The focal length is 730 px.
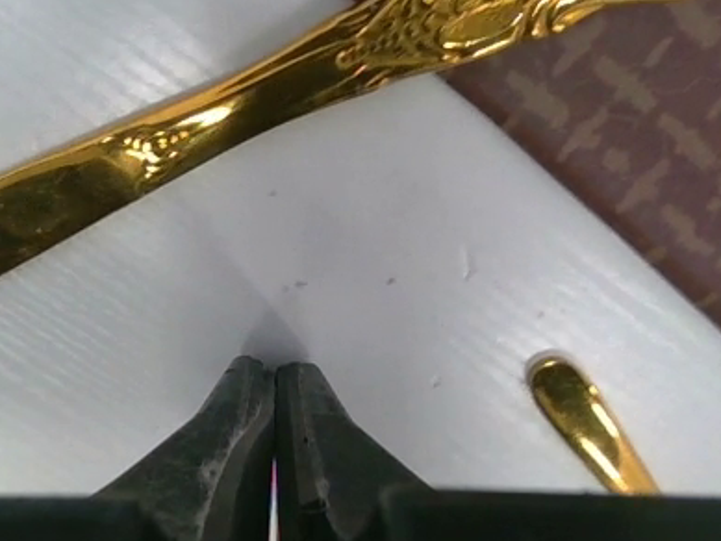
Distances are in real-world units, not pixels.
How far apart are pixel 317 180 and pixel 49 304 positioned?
0.194 feet

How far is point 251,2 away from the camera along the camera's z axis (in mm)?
115

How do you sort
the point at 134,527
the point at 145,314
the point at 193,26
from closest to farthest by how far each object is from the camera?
1. the point at 134,527
2. the point at 193,26
3. the point at 145,314

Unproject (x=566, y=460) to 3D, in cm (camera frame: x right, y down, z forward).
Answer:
(4.3, 4.1, 15.9)

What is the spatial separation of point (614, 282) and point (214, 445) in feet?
0.275

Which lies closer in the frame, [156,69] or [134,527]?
[134,527]

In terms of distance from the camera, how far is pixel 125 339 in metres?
0.143

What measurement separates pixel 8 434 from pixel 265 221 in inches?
3.07

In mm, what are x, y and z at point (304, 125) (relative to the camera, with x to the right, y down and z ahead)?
(-10, -25, 124)

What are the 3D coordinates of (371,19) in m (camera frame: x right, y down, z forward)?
(0.002, -0.039, 0.114)

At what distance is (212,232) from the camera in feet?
0.436

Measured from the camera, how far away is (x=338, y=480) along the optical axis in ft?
0.267

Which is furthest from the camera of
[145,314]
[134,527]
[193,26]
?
[145,314]

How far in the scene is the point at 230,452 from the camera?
90mm

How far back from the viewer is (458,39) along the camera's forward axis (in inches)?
4.56

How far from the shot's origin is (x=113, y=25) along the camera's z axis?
115mm

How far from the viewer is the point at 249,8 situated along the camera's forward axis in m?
0.115

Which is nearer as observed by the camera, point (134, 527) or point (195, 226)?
point (134, 527)

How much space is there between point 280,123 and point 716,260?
8.2 cm

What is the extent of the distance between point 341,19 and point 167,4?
2.8 cm

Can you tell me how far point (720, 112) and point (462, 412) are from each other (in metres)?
0.072

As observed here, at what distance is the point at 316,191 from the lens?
5.12 inches
